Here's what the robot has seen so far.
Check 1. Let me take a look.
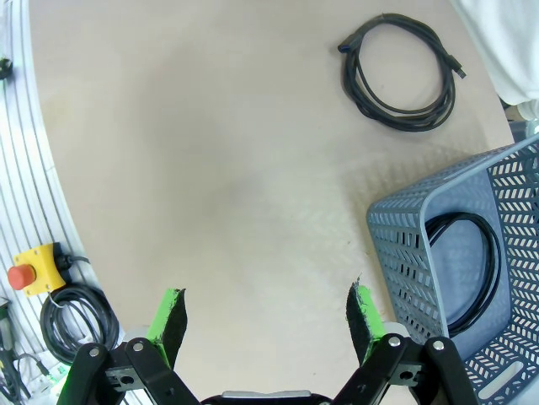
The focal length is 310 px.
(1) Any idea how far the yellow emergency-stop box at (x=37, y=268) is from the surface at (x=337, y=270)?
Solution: It's about 442 mm.
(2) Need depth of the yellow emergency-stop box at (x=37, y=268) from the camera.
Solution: I'd say 373 mm.
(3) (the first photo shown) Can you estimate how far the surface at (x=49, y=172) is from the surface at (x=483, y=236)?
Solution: It comes to 681 mm.
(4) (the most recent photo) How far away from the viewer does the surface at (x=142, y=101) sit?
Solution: I'd estimate 302 mm.
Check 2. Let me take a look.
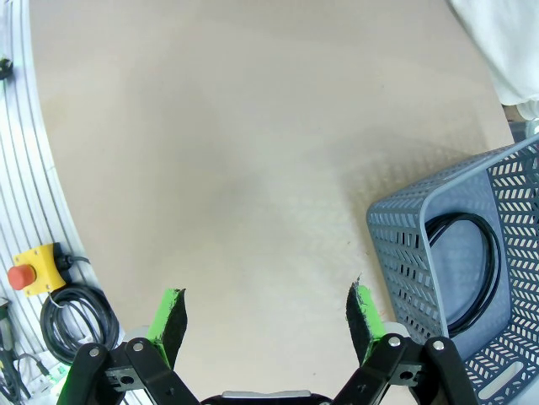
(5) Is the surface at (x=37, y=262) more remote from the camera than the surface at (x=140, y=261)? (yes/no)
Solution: yes
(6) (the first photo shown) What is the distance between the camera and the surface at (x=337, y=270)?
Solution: Looks like 329 mm.
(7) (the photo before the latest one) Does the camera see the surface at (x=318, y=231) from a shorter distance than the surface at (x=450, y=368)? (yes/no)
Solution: no
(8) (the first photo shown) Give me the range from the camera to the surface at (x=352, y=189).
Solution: It's 327 mm away.
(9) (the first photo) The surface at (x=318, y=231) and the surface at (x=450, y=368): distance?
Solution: About 256 mm apart.
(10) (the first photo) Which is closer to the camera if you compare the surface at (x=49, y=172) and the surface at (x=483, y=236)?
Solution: Going with the surface at (x=483, y=236).
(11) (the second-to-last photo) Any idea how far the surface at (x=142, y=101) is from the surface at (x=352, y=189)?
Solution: 253 mm or so.
